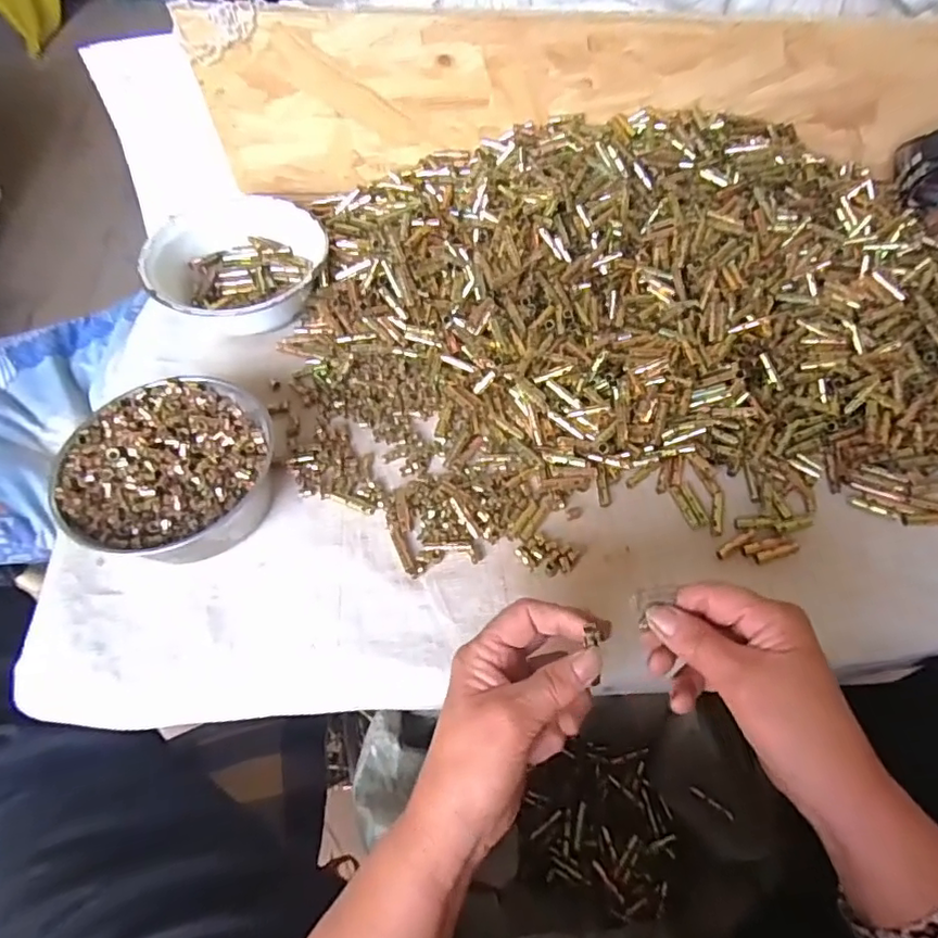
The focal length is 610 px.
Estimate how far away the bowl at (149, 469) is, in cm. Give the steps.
Endpoints: (53, 469), (272, 469)
Actual span ≈ 18.0 cm
Apparent span = 272 - 53 = 219 px
Depth = focal length * actual span / apparent span = 610 * 18.0 / 219 = 50.1 cm
